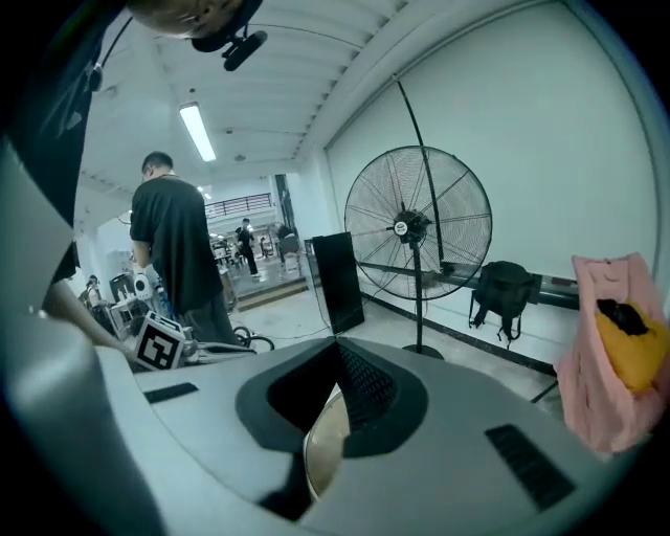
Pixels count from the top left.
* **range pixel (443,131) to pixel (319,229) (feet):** 9.1
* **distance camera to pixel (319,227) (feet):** 11.0
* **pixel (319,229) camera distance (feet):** 11.1
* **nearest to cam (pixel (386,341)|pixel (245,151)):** pixel (386,341)
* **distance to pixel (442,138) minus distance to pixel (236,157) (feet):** -3.4
